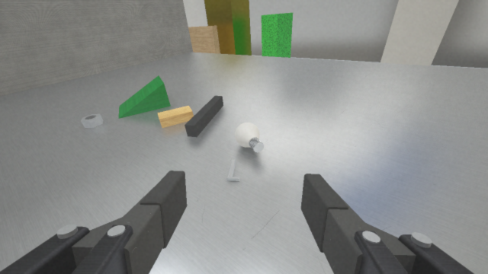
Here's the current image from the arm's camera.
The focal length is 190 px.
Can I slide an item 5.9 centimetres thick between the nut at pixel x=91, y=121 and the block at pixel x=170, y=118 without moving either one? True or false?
true
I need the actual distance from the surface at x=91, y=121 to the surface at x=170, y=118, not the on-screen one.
around 17.1 centimetres
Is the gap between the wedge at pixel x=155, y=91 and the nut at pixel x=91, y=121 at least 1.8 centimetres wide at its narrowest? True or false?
true
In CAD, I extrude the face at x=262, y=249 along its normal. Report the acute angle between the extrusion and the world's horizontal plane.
around 90°
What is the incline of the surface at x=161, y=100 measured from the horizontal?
around 90°
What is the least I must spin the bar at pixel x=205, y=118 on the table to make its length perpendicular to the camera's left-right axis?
around 17°
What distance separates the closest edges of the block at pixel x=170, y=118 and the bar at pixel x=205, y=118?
around 1.9 centimetres
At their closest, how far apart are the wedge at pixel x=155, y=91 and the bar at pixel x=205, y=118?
around 11.5 centimetres
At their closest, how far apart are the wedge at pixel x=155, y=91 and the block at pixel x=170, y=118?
around 7.3 centimetres
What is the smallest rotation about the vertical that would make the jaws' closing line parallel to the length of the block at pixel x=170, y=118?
around 28°
